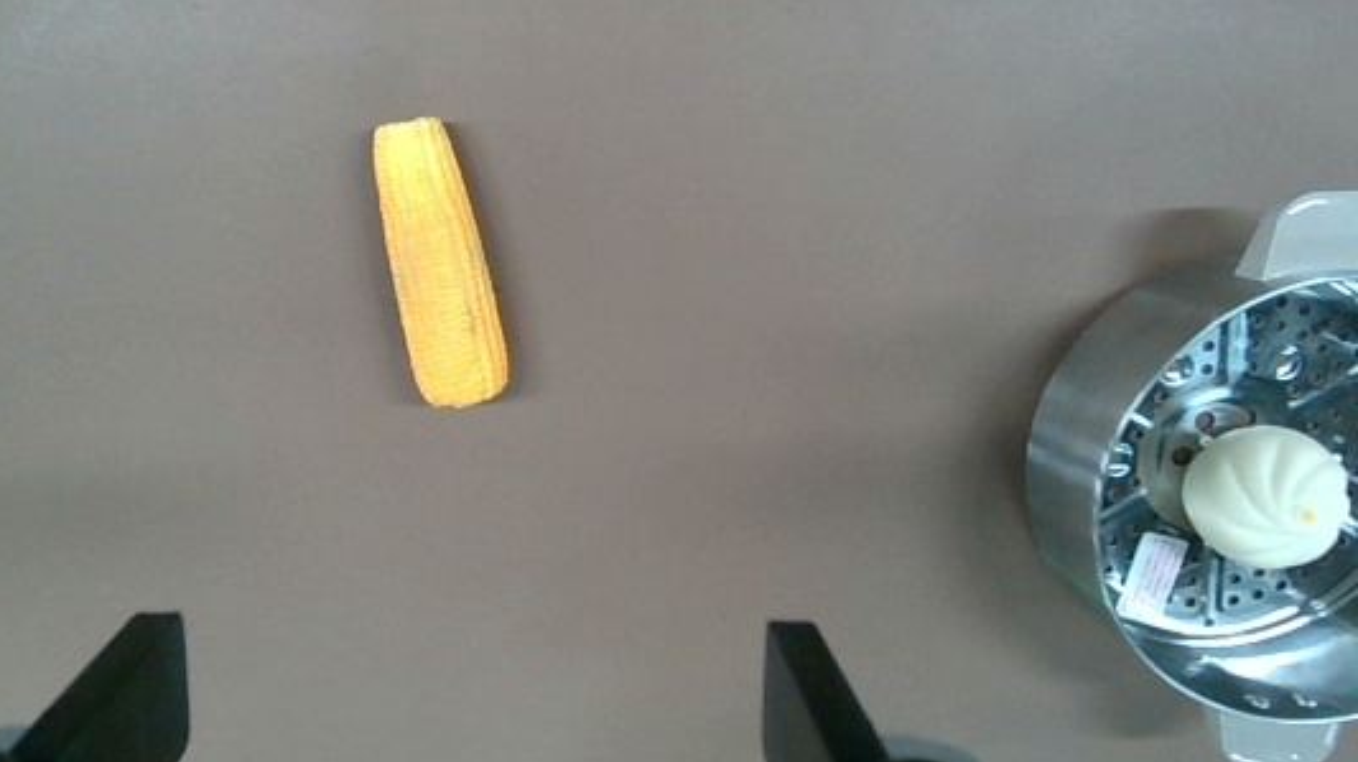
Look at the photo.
Which half, top or bottom, does the corn occupy after the frame is given a three-quarter turn anticlockwise?
A. top B. bottom
-> A
Would a gripper entering from the left border of the photo reach the perforated steamer basket at x=1282, y=668 sooner than one entering from the right border?
A. no B. yes
-> A
